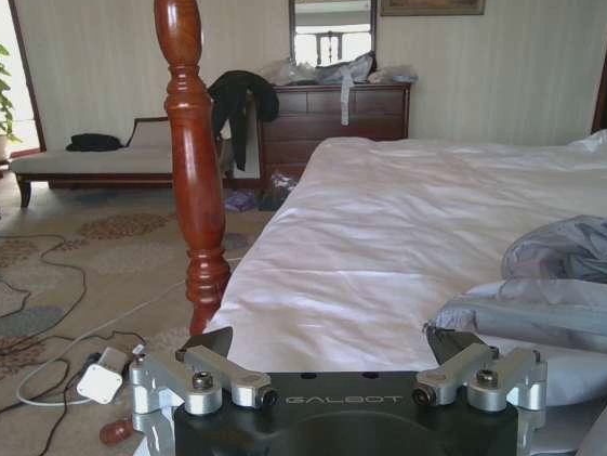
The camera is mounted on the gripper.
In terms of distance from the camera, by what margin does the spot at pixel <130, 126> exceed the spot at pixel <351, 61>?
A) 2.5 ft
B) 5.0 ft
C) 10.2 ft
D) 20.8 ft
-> A) 2.5 ft
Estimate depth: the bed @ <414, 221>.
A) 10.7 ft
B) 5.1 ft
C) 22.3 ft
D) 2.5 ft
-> D) 2.5 ft
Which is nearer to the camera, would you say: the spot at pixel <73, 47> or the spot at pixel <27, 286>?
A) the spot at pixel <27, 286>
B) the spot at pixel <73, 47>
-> A) the spot at pixel <27, 286>
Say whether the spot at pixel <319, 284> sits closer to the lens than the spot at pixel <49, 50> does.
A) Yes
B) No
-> A) Yes
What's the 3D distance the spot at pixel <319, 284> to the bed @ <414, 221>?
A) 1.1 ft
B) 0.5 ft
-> A) 1.1 ft
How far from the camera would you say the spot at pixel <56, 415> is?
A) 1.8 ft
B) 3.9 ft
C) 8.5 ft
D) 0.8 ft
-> B) 3.9 ft
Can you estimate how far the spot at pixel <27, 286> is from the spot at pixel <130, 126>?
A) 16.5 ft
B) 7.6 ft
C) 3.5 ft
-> B) 7.6 ft
